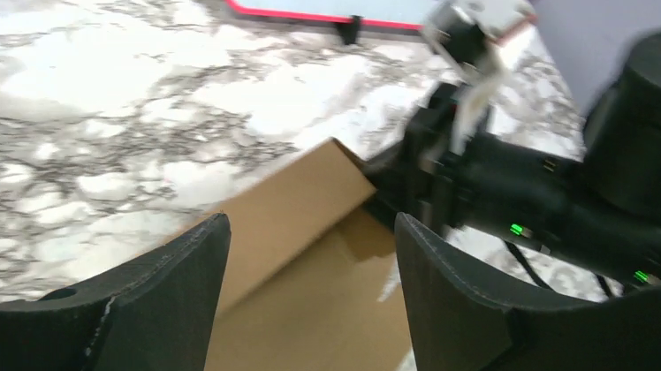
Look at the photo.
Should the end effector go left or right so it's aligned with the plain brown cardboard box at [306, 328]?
Left.

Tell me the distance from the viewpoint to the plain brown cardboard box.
0.311 m.

